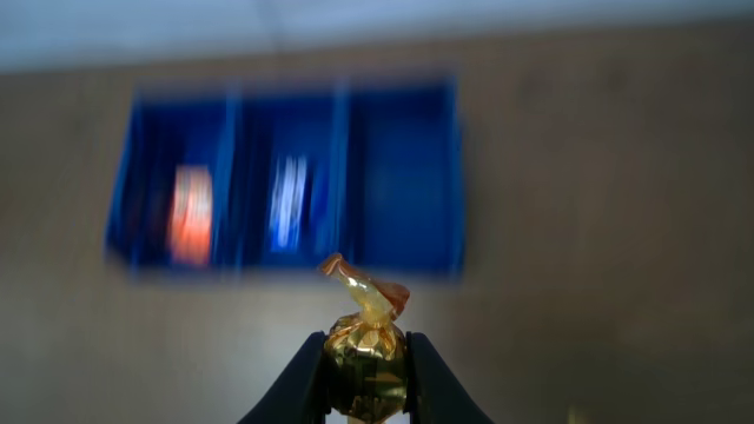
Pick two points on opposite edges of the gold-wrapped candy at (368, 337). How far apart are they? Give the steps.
Physical span ~ 1.7 cm
Edge pixels: (326, 339), (403, 336)
Span in the image = sqrt((403 - 326)**2 + (339 - 336)**2) = 77 px
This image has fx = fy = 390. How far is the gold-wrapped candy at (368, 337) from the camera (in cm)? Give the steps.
Depth = focal length * physical span / span in the image = 390 * 1.7 / 77 = 8.6 cm
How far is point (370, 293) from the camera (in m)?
0.09
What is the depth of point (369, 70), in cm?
43.3
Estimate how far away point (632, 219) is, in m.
0.36
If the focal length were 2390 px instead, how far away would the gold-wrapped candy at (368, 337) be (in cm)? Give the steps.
Depth = focal length * physical span / span in the image = 2390 * 1.7 / 77 = 52.8 cm
